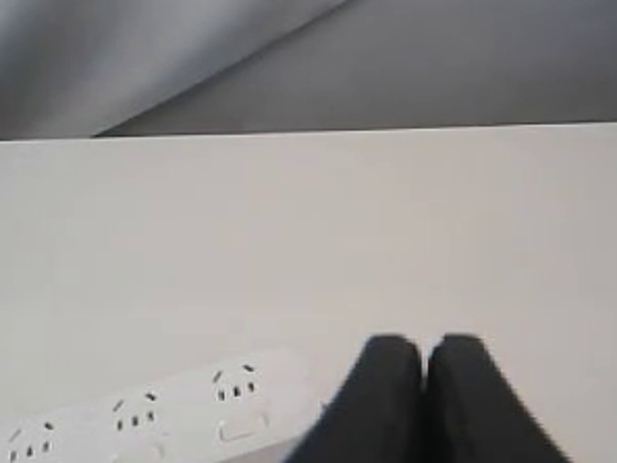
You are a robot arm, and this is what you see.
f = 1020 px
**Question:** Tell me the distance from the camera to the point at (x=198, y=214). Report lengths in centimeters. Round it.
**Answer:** 67

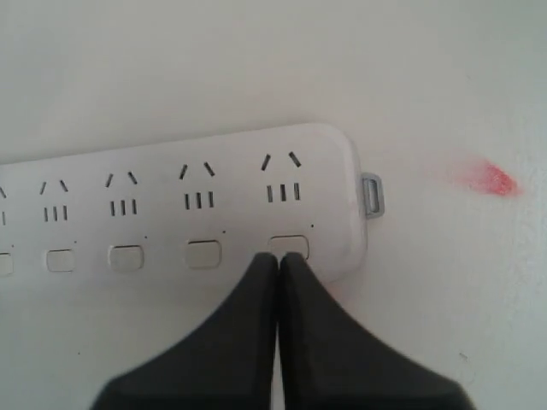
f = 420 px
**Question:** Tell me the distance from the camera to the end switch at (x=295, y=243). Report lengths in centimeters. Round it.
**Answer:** 18

